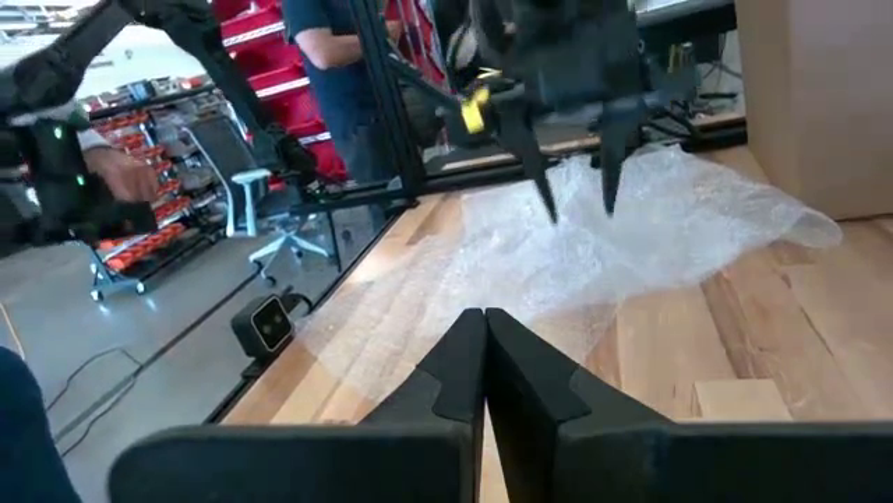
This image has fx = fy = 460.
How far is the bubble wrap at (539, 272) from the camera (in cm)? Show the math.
True size ≈ 47.9 cm
Edge pixels: (316, 353), (774, 188)
Apparent size = √((774 − 316)² + (353 − 188)²) = 487 px
Distance = focal length × true size ÷ apparent size = 460 × 47.9 ÷ 487 = 45.2 cm
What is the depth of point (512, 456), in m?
0.080
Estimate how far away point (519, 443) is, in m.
0.076
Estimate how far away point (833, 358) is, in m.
0.274
